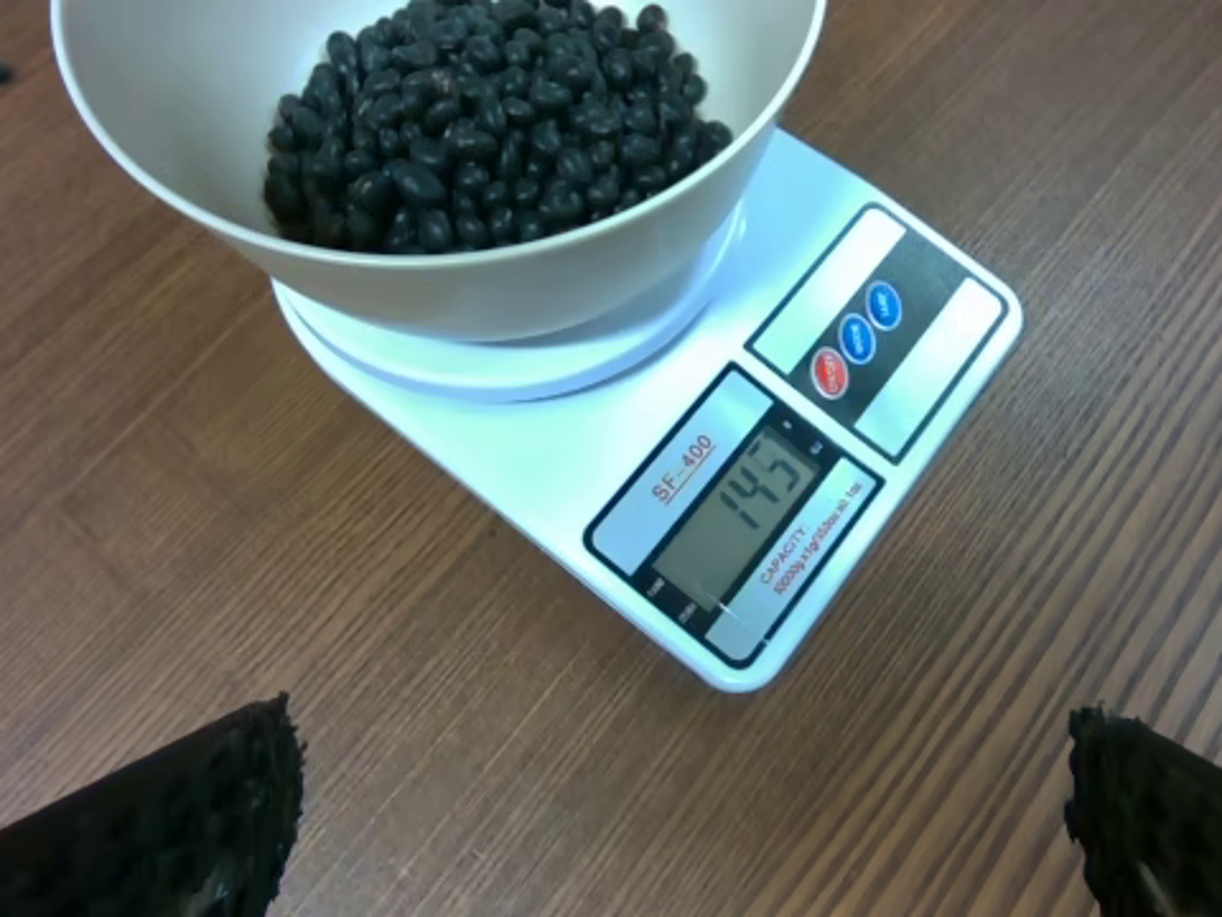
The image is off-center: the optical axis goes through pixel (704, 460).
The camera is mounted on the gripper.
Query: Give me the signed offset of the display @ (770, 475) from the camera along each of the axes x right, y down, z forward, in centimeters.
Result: [1.9, 0.4, 23.0]
